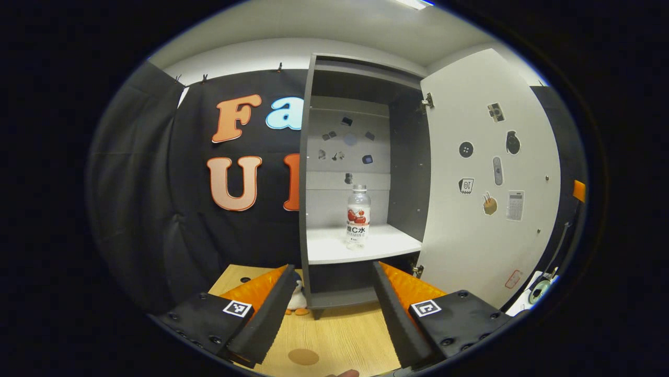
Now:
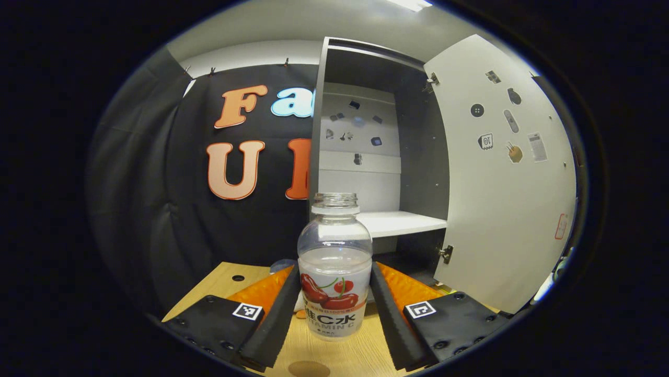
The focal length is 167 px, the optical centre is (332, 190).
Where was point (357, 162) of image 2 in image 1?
[348, 181]
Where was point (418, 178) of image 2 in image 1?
[404, 199]
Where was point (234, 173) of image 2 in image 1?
[235, 187]
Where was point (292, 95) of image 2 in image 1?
[287, 106]
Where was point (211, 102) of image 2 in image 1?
[206, 112]
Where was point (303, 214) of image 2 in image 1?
[297, 226]
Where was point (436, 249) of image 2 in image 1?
[411, 266]
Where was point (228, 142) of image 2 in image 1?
[227, 157]
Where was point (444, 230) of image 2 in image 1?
[418, 253]
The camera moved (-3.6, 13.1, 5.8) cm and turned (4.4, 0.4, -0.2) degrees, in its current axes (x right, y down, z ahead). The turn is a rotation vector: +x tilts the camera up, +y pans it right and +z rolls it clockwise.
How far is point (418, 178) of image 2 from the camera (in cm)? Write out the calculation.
Match in image 1: (404, 199)
Lens distortion: too large to triangulate
Depth ≈ 52.9 cm
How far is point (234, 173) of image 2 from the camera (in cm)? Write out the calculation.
Match in image 1: (235, 187)
Lens distortion: too large to triangulate
Depth ≈ 70.4 cm
